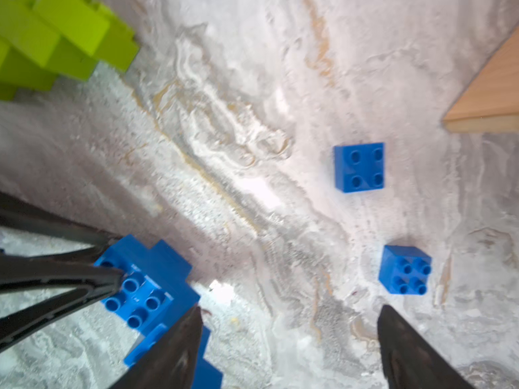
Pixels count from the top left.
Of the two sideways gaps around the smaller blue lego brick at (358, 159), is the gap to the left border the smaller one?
no
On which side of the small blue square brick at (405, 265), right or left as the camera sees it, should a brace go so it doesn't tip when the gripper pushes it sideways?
right
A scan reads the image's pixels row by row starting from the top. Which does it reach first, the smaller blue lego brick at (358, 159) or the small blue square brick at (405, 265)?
the smaller blue lego brick
